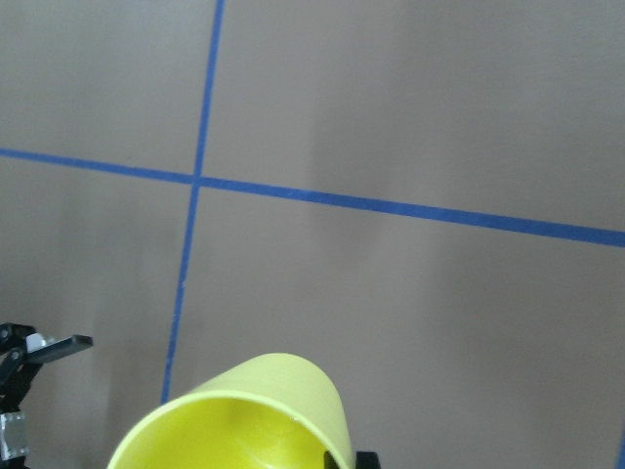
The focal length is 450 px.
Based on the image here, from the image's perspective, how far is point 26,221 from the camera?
0.568 meters

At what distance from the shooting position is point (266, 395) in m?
0.140

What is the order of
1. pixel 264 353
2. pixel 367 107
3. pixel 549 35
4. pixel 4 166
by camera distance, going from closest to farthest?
pixel 549 35
pixel 367 107
pixel 264 353
pixel 4 166

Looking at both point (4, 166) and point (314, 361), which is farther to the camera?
point (4, 166)

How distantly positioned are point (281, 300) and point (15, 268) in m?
0.392

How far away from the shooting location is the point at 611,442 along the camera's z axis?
300mm

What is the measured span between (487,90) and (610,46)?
0.080m

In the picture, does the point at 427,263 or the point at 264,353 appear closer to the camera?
the point at 427,263

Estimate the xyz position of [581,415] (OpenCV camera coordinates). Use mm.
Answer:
(185, 126, 308)

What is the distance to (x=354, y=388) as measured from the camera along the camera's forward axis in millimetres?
380

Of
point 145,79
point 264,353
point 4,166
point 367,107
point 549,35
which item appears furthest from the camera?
point 4,166

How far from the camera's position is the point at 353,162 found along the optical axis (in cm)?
38.0

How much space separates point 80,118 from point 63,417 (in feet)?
1.166

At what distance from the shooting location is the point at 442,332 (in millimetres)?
348

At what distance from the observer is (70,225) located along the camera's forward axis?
20.93 inches

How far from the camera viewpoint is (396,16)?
1.190 ft

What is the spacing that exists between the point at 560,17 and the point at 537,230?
0.149 m

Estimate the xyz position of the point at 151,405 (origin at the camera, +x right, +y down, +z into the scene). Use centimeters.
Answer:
(-17.1, 18.3, 47.8)

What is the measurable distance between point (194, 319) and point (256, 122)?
20.4 centimetres

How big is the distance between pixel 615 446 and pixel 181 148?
0.438 m

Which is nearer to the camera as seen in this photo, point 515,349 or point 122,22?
point 515,349

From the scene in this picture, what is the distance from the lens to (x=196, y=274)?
0.452 m

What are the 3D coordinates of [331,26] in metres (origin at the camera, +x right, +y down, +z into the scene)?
(0.016, -0.177, 0.388)
